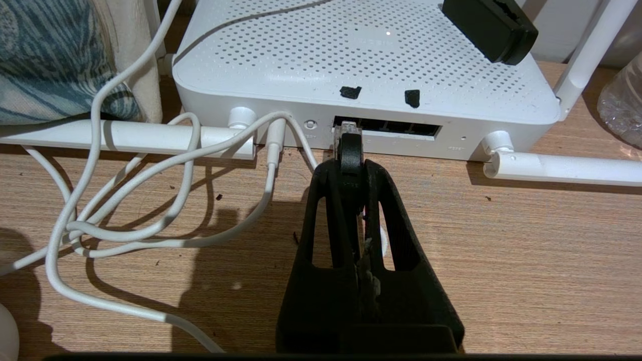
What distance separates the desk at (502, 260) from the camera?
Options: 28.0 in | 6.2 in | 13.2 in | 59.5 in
6.2 in
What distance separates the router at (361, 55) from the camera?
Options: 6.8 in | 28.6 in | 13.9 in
6.8 in
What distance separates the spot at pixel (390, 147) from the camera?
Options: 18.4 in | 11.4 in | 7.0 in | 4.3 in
7.0 in
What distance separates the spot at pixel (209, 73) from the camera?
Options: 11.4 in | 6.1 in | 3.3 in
6.1 in
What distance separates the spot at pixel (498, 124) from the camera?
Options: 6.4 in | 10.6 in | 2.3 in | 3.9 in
6.4 in
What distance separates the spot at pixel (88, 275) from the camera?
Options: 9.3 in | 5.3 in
5.3 in
